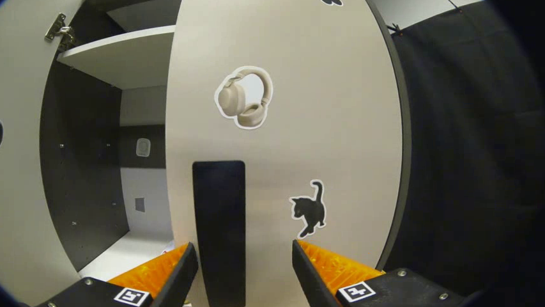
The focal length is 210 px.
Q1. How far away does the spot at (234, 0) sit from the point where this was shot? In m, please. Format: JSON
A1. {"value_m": 0.151}

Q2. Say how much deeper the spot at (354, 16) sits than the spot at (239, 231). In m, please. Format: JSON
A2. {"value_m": 0.028}

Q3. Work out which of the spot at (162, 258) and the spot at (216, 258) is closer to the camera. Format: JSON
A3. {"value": "spot at (162, 258)"}

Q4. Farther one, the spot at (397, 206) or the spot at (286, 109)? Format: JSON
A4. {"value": "spot at (397, 206)"}

